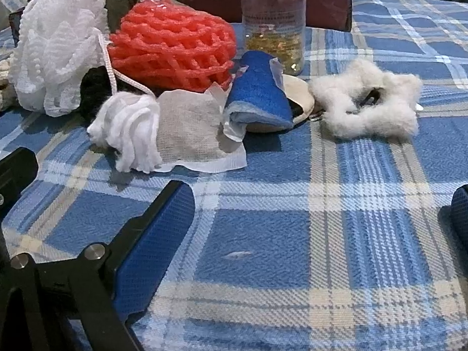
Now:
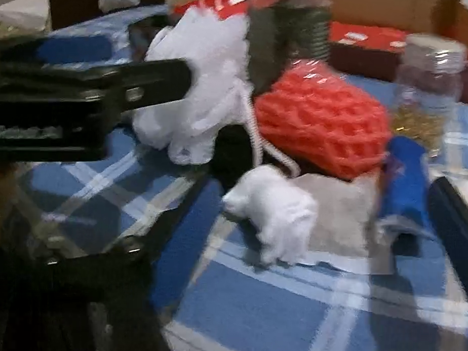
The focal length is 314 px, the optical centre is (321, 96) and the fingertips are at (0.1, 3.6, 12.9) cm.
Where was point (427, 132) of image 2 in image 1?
[282, 46]
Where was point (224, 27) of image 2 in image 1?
out of view
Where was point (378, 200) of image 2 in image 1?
[229, 103]
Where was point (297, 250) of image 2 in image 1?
[146, 155]
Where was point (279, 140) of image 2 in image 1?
[133, 70]
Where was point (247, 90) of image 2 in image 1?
[103, 34]
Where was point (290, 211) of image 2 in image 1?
[130, 113]
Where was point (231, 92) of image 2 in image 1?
[90, 39]
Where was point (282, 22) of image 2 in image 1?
out of view
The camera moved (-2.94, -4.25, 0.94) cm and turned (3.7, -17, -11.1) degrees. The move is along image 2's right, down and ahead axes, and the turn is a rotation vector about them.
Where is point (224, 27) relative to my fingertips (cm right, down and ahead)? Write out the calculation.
Same point in image 1: out of view, so can't triangulate
Estimated depth ≈ 16.6 cm
Right of the camera ≈ -5.4 cm
Down from the camera ≈ -3.9 cm
Offset = (right, down, depth) - fingertips = (-5.4, -3.9, 16.6) - (0.1, 3.6, 12.9) = (-5.5, -7.5, 3.7) cm
Between the fingers? no
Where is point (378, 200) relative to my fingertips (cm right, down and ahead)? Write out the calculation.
Same point in image 1: (229, 103)
Lens distortion: small
Without the rotation = (229, 103) rotated by (-3.7, 17, 11.1) degrees = (322, 114)
Parallax in y = 114 - 200 = -86 px
Pixels from centre = 114 - 96 = 18 px
Depth = (focal length · move down - pixels from centre · move ahead) / parallax = (314 · (-4.25) - 18 · 0.94) / (-86) = (-1334.5 - 16.92) / (-86) = -1351.42 / (-86) = 15.7 cm
Right of the camera ≈ 3.0 cm
Down from the camera ≈ 5.5 cm
Offset = (right, down, depth) - fingertips = (3.0, 5.5, 15.7) - (0.1, 3.6, 12.9) = (2.9, 1.9, 2.8) cm
Between the fingers? no
